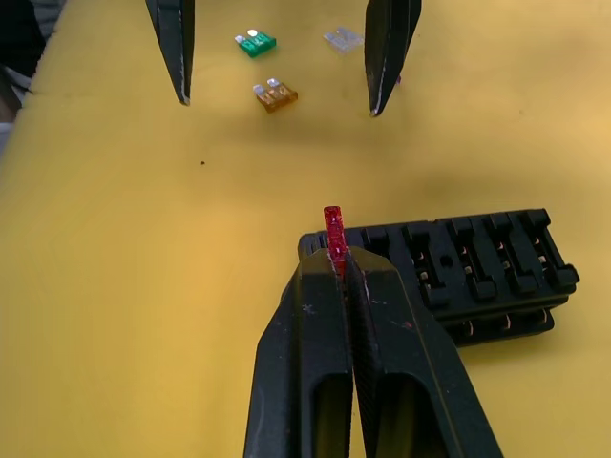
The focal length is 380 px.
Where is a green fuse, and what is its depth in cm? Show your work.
Position in the image: (255, 43)
Endpoints: (241, 48), (269, 35)
Apparent span = √((269 − 241)² + (48 − 35)²) = 31 px
True span ≈ 1.8 cm
Depth = focal length × true span / apparent span = 380 × 1.8 / 31 = 22.1 cm
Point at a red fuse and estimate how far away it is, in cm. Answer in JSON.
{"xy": [332, 229], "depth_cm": 10.5}
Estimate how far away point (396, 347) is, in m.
0.061
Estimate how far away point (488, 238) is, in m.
0.140
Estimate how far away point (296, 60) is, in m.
0.211
